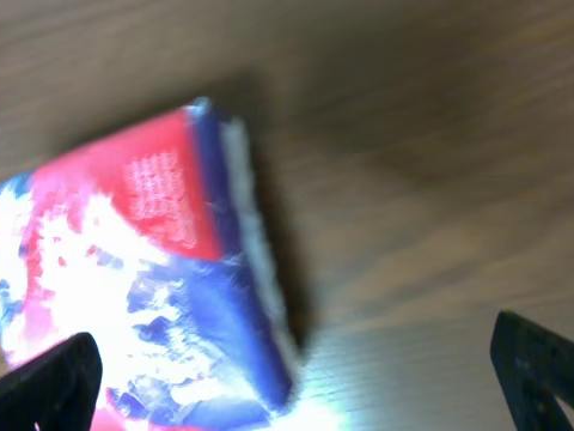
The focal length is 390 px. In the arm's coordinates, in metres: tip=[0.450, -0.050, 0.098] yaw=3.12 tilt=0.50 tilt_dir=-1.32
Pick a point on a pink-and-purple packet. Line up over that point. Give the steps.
Pink-and-purple packet: at (118, 250)
Where the gripper would land: (315, 294)
Offset right in the image: about -0.072 m
Offset up in the image: about 0.023 m
Image right, in the arm's axes = (cos(yaw), sin(yaw)) = (cos(3.12), sin(3.12)) = (-1.000, 0.022)
Image up, in the arm's axes = (-sin(yaw), cos(yaw)) = (-0.022, -1.000)
Move = offset right * image right + offset up * image up = -0.072 * (-1.000, 0.022) + 0.023 * (-0.022, -1.000) = (0.071, -0.025) m
Goal = tip + move = (0.450, -0.050) + (0.071, -0.025) = (0.521, -0.075) m
Length of the move = sqrt(0.071^2 + (-0.025)^2) = 0.075 m
Lined up before the move (within 0.02 m)? 0.075 >= 0.02, so no
